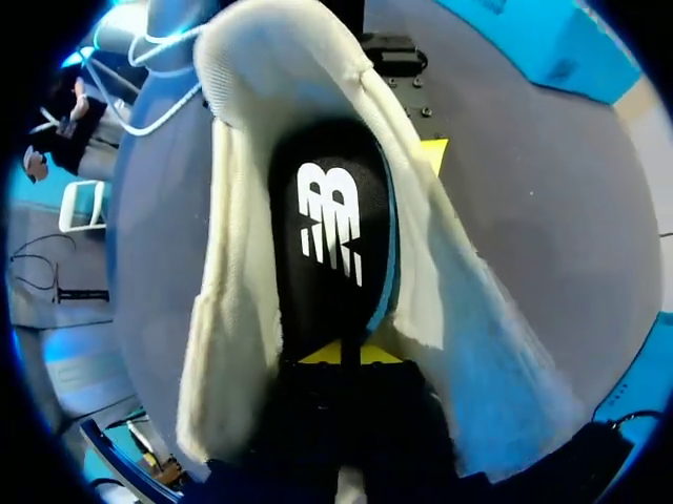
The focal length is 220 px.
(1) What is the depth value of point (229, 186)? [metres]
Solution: 0.062
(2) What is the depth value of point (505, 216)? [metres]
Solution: 0.125
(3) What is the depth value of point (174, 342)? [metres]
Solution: 0.157
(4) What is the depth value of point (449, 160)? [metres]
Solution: 0.132
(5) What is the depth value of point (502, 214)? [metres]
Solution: 0.125
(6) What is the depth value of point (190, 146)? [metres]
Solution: 0.166
